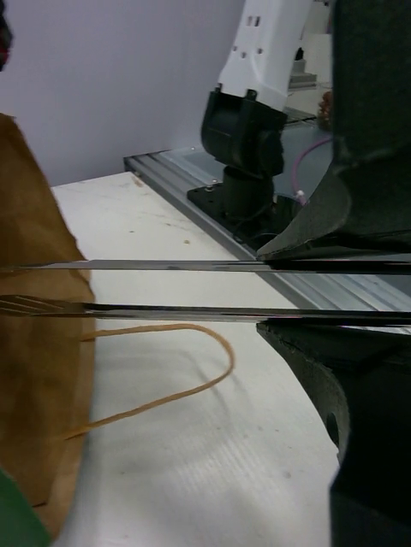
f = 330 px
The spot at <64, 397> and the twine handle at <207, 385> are 4 inches apart.
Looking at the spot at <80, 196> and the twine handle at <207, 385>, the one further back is the spot at <80, 196>.
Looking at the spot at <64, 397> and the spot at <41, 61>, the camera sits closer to the spot at <64, 397>.
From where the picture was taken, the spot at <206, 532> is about 7 inches away.
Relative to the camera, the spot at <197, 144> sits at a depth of 28 inches.
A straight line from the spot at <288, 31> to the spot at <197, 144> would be 16 inches long.
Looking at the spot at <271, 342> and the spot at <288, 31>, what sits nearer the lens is the spot at <271, 342>.
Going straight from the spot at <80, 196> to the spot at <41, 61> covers 8 inches.
